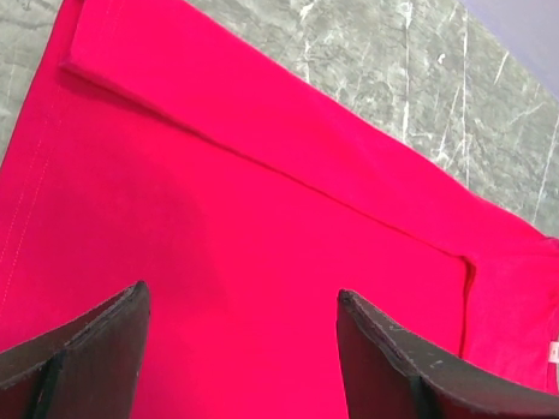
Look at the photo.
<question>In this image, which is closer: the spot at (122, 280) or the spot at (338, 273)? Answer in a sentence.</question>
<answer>It looks like the spot at (122, 280) is nearer.</answer>
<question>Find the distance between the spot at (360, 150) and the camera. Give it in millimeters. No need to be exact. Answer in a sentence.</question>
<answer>The spot at (360, 150) sits about 412mm away.</answer>
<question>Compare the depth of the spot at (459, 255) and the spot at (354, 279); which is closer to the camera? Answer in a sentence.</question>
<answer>The spot at (354, 279) is nearer.</answer>
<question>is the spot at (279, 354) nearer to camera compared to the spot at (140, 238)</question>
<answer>no</answer>
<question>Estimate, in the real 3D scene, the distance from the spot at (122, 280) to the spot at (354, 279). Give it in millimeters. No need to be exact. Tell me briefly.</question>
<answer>~199mm</answer>
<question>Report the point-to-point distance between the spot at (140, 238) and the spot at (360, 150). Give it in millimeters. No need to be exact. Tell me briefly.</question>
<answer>Roughly 208mm.</answer>
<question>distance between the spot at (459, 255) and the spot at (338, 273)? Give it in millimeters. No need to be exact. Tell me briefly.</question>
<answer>164mm</answer>
